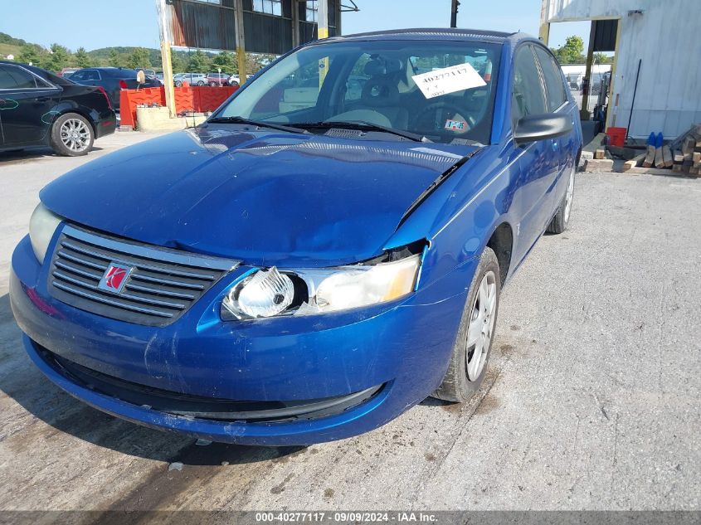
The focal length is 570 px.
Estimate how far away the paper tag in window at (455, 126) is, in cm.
293.0
